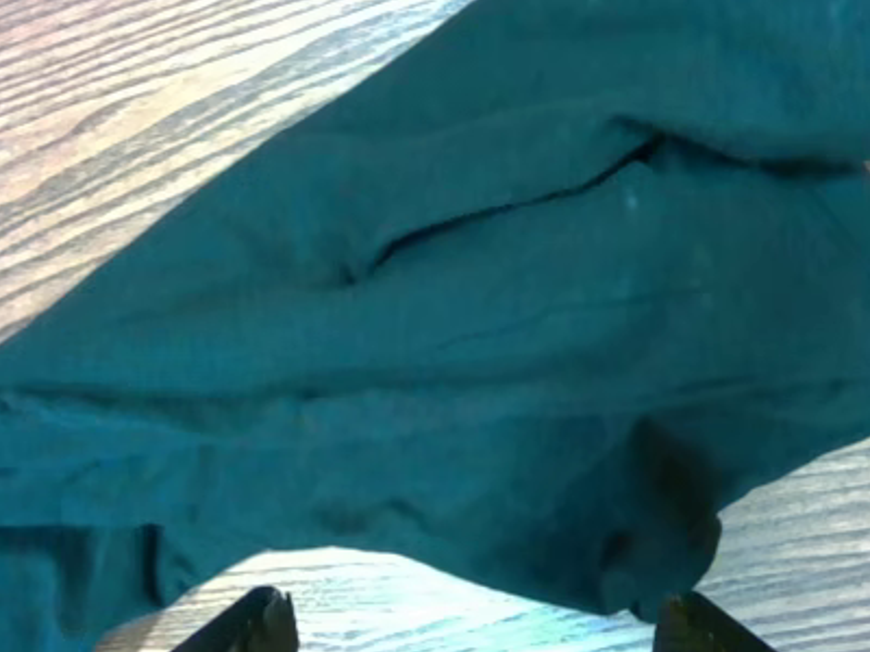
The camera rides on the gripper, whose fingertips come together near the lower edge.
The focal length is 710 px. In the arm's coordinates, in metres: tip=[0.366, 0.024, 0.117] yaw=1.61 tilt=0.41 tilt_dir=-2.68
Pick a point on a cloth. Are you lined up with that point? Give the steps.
Cloth: pixel (553, 292)
Where the gripper would land: (542, 465)
Error right in the picture ≈ 0.003 m
Error up in the picture ≈ 0.050 m
Picture right, in the arm's axes = (cos(yaw), sin(yaw)) = (cos(1.61), sin(1.61)) = (-0.039, 0.999)
Picture up, in the arm's axes = (-sin(yaw), cos(yaw)) = (-0.999, -0.039)
Move = error right × picture right + error up × picture up = 0.003 × (-0.039, 0.999) + 0.050 × (-0.999, -0.039) = (-0.050, 0.001) m
Goal = tip + move = (0.366, 0.024) + (-0.050, 0.001) = (0.316, 0.025) m
Length of the move = √((-0.050)² + 0.001²) = 0.050 m
Lined up (within 0.02 m)? 0.050 ≥ 0.02, so no
